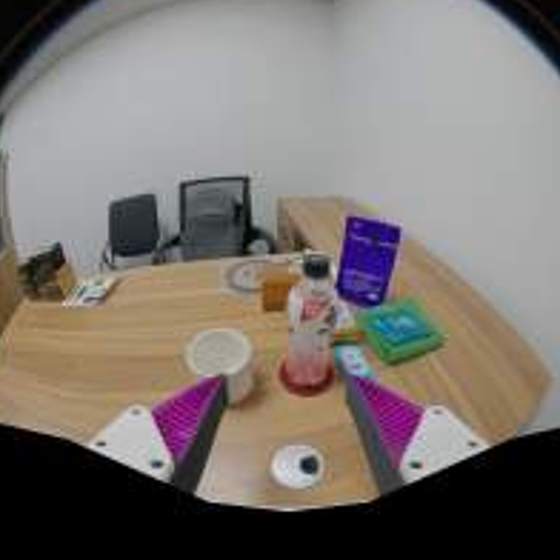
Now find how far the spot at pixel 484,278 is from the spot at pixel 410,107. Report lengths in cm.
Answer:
79
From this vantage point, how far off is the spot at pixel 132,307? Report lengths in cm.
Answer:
54
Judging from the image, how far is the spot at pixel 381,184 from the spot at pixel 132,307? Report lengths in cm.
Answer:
122
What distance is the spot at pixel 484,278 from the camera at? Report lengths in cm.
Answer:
61
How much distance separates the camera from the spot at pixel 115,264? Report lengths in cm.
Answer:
149
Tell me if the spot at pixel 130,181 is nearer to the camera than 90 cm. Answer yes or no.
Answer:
No.
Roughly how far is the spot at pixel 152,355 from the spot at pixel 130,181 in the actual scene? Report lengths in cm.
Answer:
163
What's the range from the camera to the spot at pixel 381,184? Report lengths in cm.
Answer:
116
